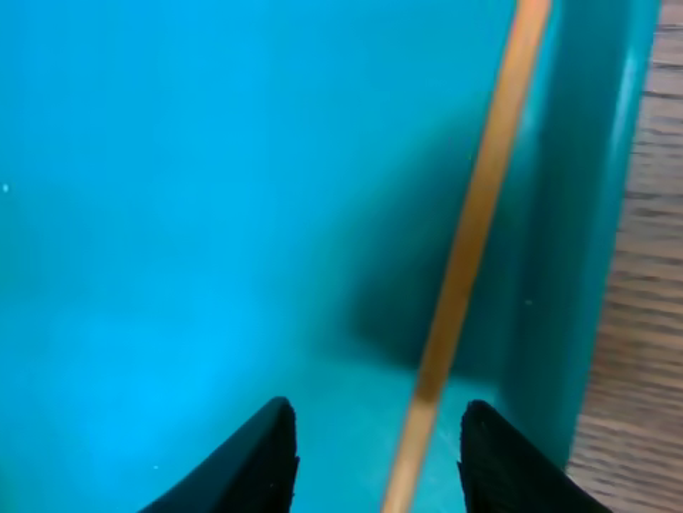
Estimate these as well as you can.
How far into the scene is the thin wooden stick at (473, 242), counting from the camera?
a: 0.156 m
b: 0.314 m
c: 0.221 m
d: 0.110 m
=> d
From the camera, how far is pixel (504, 281)?
a: 0.108 m
b: 0.065 m
=> a
So is pixel (539, 40) further from the camera than 0.07 m, would you say?
a: No
b: Yes
=> b
What's the depth of pixel (340, 147) in this frame?
a: 0.229 m
b: 0.443 m
c: 0.061 m
d: 0.119 m
=> d
Pixel (214, 298) or pixel (471, 362): which one is nearer the camera?
a: pixel (471, 362)
b: pixel (214, 298)
=> a
Range to pixel (198, 30)?
a: 0.240 m
b: 0.069 m
c: 0.448 m
d: 0.128 m
=> d
how far away is pixel (298, 299) from the camera in this shot
a: 0.528 m
b: 0.204 m
c: 0.328 m
d: 0.127 m
=> d
